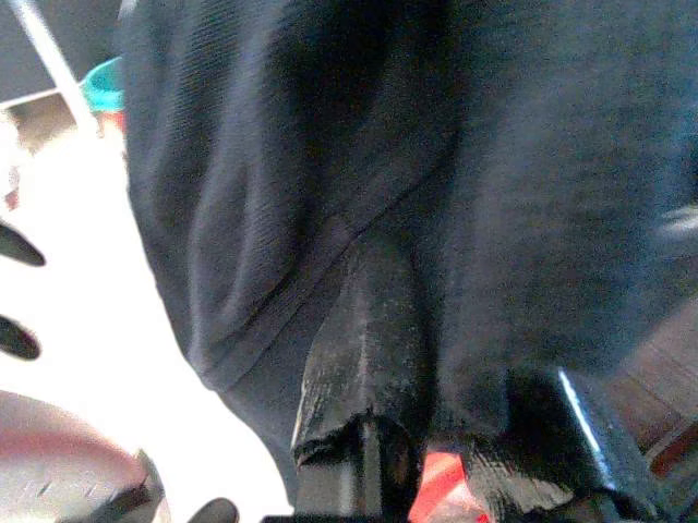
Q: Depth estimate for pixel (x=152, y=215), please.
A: 12.1 centimeters
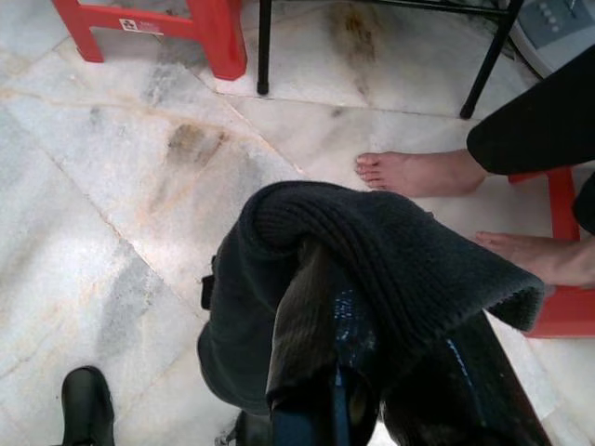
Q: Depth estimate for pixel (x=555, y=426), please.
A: 64.2 centimeters
